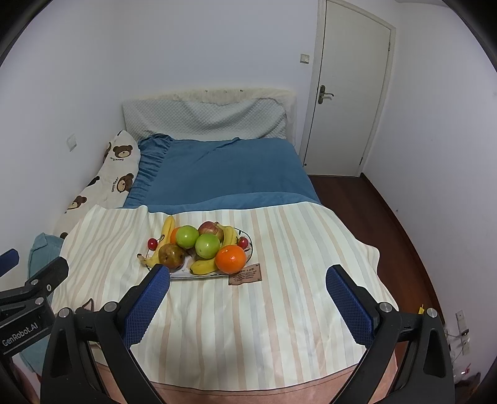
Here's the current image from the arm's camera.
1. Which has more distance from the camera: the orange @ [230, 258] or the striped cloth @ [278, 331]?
I'd go with the orange.
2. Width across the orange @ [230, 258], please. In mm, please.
It measures about 62 millimeters.
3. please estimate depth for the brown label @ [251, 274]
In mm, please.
About 389 millimeters.
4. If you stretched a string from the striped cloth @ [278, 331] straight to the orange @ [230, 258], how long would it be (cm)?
Around 17.0 centimeters.
